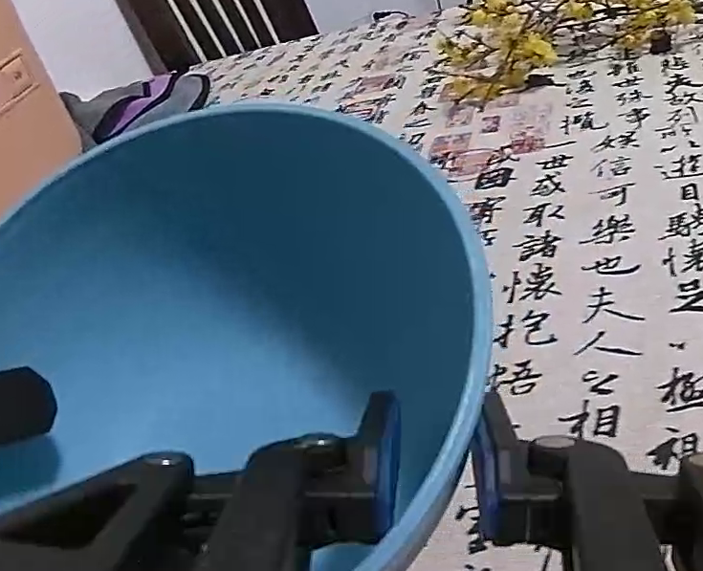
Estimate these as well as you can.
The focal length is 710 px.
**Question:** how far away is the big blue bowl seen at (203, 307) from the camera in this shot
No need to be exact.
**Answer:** 0.21 m

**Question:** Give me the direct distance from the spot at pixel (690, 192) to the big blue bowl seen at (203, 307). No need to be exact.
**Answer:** 0.27 m

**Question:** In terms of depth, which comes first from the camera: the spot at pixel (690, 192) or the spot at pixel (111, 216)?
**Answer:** the spot at pixel (111, 216)

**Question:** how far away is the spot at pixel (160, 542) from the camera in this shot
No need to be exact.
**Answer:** 0.08 m

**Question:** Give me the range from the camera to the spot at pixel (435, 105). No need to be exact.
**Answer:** 0.52 m

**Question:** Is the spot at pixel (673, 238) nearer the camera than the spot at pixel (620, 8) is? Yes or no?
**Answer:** yes

